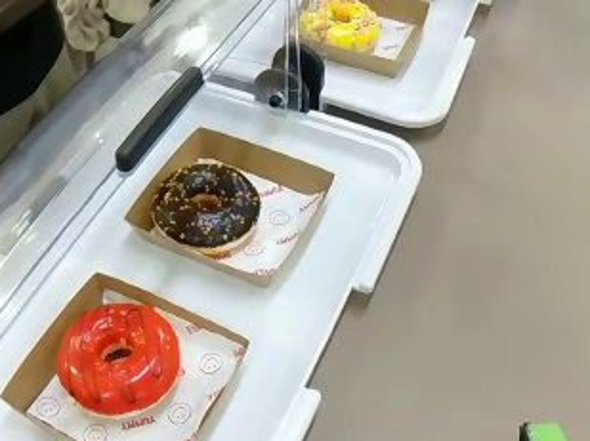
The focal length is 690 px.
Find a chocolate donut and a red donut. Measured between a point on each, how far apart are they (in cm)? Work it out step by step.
Chocolate donut: pixel (205, 207), depth ≈ 58.9 cm
Red donut: pixel (117, 363), depth ≈ 48.8 cm
Gap across the image ≈ 13.2 cm
Depth gap = 58.9 - 48.8 = 10.1 cm
Straight-line distance = sqrt(gap across the image^2 + depth gap^2) = sqrt(13.2^2 + 10.1^2) = 16.6 cm
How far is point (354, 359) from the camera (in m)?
0.531
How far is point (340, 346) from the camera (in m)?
0.539
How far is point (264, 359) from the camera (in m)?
0.523
